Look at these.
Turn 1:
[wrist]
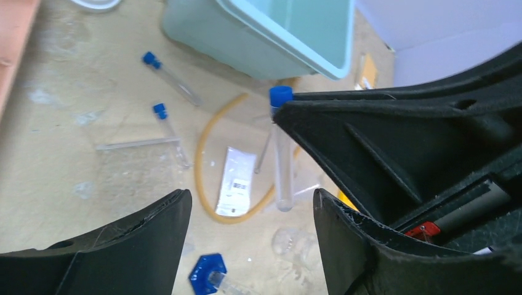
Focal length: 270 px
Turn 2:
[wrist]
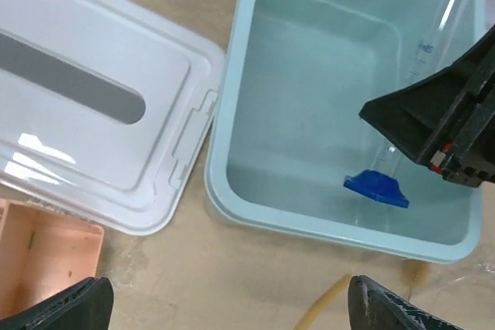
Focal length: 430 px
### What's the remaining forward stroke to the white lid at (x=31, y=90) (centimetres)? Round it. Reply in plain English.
In the pointing direction, the distance still to close between the jaws and the white lid at (x=31, y=90) is 25 centimeters.

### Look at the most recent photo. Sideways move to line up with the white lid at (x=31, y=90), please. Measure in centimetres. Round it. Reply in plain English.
The left/right gap between the gripper fingers and the white lid at (x=31, y=90) measures 19 centimeters left.

